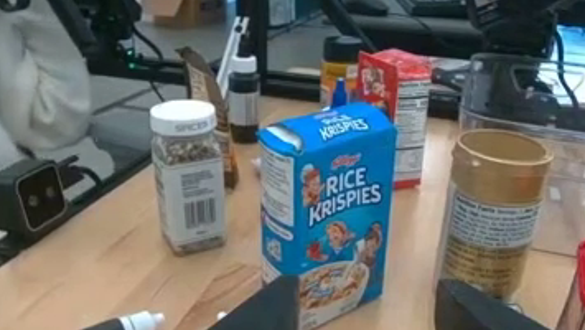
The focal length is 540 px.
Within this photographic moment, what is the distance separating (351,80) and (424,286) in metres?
0.301

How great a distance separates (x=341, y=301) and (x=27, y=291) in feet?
0.695

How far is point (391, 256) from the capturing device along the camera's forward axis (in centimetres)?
40.8

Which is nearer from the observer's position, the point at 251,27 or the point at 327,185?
the point at 327,185

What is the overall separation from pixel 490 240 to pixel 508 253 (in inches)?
0.63

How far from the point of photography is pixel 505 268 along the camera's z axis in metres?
0.324

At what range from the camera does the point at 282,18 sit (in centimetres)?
555.4

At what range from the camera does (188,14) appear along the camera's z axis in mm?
5272

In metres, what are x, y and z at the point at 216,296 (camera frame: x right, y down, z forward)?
(-0.051, 0.089, 0.360)

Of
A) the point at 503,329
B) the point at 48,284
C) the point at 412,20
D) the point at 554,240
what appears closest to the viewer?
the point at 503,329

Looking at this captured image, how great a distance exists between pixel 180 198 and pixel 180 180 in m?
0.014

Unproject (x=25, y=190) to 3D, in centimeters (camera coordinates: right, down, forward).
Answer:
(-19.5, 2.0, 40.5)

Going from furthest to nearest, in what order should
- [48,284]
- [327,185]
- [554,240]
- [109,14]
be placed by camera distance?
[109,14]
[554,240]
[48,284]
[327,185]

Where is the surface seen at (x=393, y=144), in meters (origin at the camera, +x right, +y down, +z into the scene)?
(0.061, -0.012, 0.321)

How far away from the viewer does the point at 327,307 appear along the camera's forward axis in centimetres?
32.8

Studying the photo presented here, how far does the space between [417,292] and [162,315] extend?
0.172 metres

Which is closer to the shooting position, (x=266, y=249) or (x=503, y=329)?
(x=503, y=329)

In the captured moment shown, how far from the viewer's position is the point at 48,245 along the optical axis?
0.418m

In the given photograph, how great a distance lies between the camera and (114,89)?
34.31 inches

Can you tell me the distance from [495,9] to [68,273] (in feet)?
1.457

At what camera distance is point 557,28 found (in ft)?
2.113

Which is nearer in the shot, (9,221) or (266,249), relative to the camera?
(266,249)

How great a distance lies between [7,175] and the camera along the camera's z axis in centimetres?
40.5
